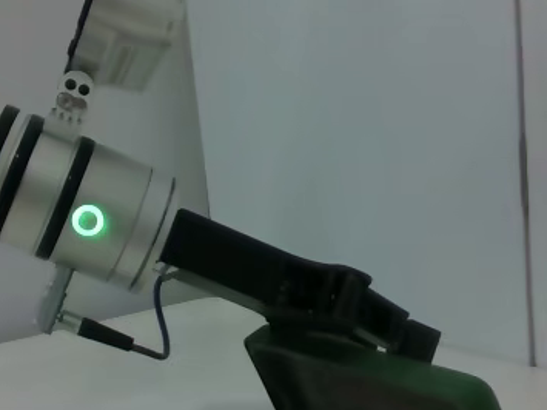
1. For this image, determine the depth of the point at <273, 219>. Tell me briefly.
Looks like 33.8 inches.
2. Estimate how far from the lens the point at <131, 316> is. Tell me briefly.
Estimated at 34.8 inches.
3. The point at <110, 10> is how far from the camera? Tell me briefly.
Its depth is about 15.3 inches.
4. If I'm looking through this camera, how far away is the point at <227, 333>? Tell me briefly.
Roughly 31.0 inches.
5. What's the depth of the point at <23, 369> in this frame? Tell me briefly.
Close to 28.3 inches.
